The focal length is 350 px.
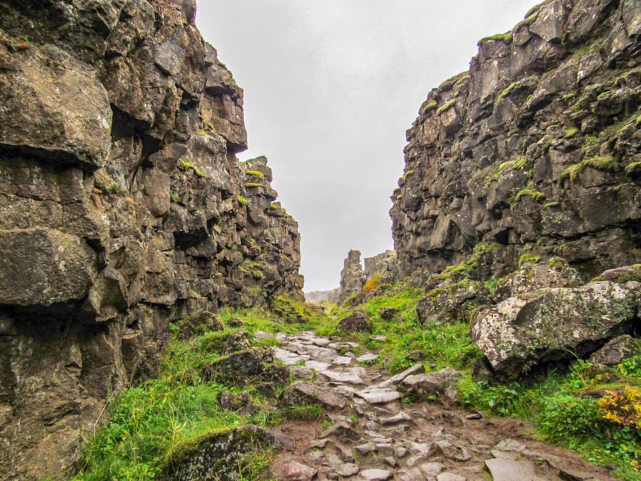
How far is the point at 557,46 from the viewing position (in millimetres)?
23781

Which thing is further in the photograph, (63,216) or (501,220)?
(501,220)

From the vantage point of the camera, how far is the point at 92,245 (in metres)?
6.43

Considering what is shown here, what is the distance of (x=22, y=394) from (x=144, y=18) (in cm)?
890

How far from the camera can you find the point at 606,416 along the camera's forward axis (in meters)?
5.73

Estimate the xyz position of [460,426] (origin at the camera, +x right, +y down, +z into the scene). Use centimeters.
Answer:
(310, 413, 777)

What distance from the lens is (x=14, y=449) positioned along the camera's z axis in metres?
5.17

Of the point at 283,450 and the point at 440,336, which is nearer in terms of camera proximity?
the point at 283,450

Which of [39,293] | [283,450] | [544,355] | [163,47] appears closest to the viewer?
[39,293]

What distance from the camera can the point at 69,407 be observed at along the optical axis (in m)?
6.13

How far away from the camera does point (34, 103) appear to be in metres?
5.66

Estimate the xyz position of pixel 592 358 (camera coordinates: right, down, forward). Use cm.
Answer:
(593, 257, 766)

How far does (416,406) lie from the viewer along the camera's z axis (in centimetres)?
911

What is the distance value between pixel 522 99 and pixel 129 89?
27.5m

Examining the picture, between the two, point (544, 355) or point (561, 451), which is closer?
point (561, 451)

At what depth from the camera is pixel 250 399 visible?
28.7 ft

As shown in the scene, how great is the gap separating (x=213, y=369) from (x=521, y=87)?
28.6 metres

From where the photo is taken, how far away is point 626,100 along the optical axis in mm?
16797

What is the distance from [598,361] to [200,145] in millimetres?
19864

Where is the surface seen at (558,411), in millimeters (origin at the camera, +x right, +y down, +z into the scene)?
(4457, 3192, 6566)

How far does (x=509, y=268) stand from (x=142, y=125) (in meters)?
22.9

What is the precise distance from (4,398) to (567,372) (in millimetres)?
10538

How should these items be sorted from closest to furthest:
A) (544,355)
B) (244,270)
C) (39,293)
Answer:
(39,293) < (544,355) < (244,270)
